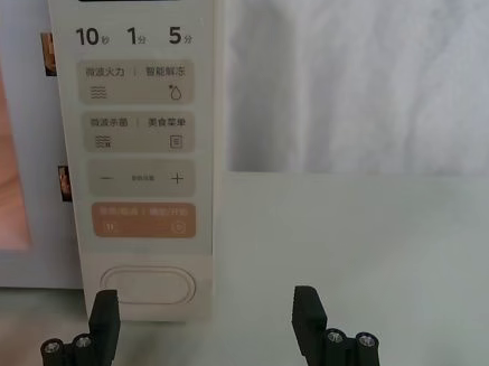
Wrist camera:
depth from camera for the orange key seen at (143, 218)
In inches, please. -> The camera is 9.8 in from the orange key seen at (143, 218).
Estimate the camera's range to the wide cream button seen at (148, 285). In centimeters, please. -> The wide cream button seen at (148, 285) sits about 26.7 cm away.
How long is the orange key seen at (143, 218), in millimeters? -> 58 mm, roughly.
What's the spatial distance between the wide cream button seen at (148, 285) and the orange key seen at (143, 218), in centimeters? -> That's roughly 4.7 cm.
